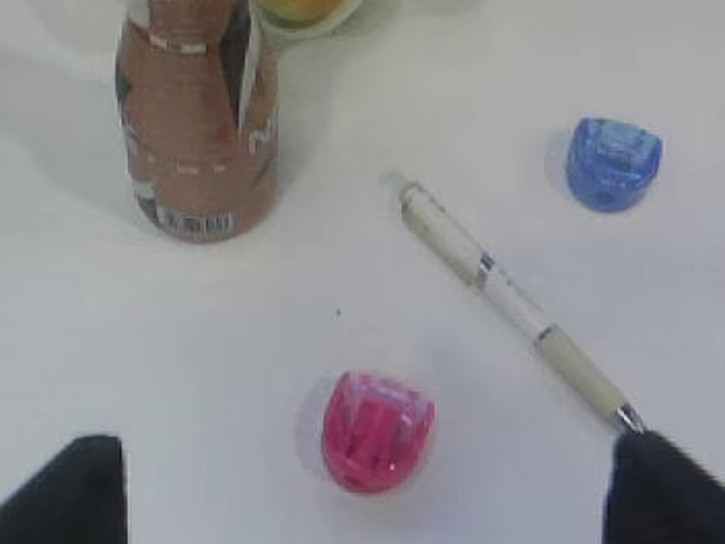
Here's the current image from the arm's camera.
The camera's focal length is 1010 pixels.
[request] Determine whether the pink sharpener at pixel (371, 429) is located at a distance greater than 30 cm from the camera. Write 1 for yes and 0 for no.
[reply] 1
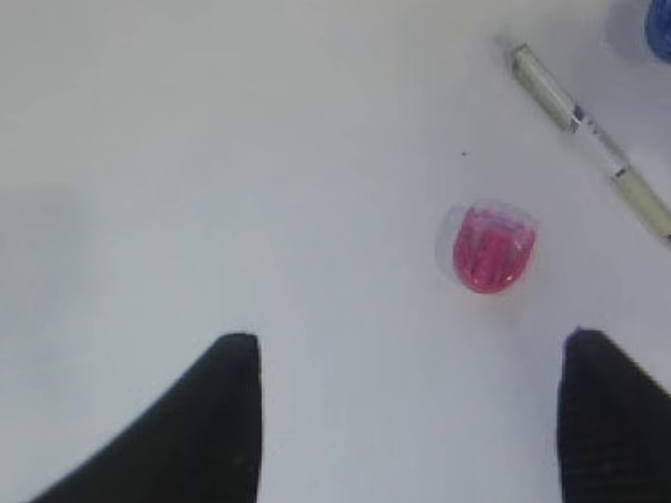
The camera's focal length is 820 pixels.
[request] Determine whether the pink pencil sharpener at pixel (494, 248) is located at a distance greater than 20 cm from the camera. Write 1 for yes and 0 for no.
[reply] 1
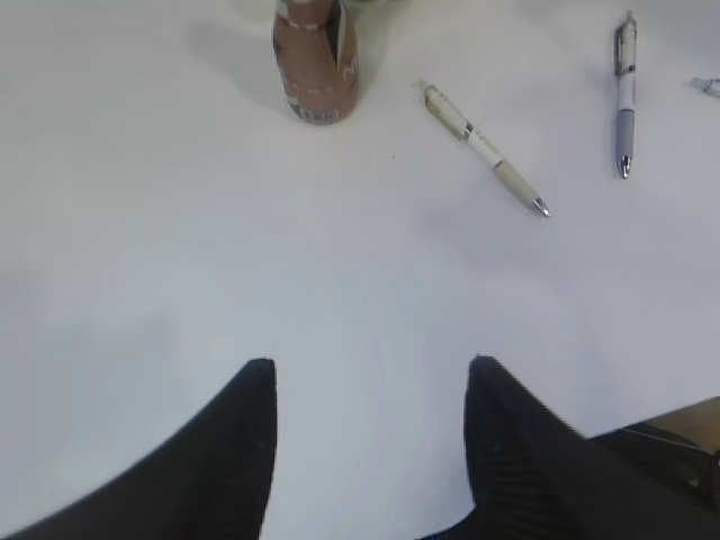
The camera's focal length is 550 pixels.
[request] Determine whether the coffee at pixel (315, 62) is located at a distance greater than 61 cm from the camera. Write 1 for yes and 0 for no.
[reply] 0
